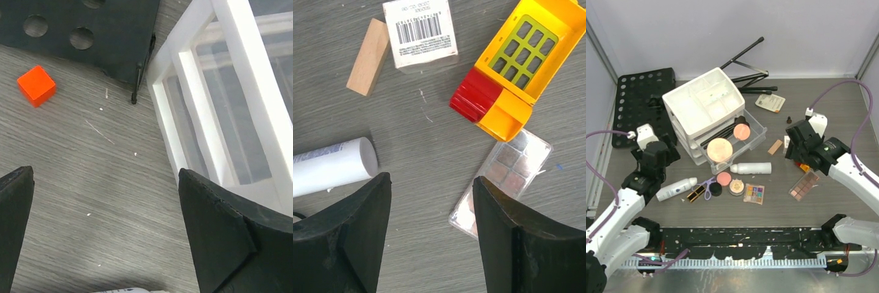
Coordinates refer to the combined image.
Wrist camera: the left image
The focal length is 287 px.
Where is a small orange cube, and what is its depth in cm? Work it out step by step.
Location: (36, 85)
Endpoints: (25, 72), (47, 99)
Apparent span = √((47 - 25)² + (99 - 72)²) = 35 px
Real span ≈ 3.0 cm
Depth = focal length × real span / apparent span = 287 × 3.0 / 35 = 24.6 cm
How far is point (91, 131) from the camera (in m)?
0.275
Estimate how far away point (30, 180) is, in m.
0.149
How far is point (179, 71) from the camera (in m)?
0.221
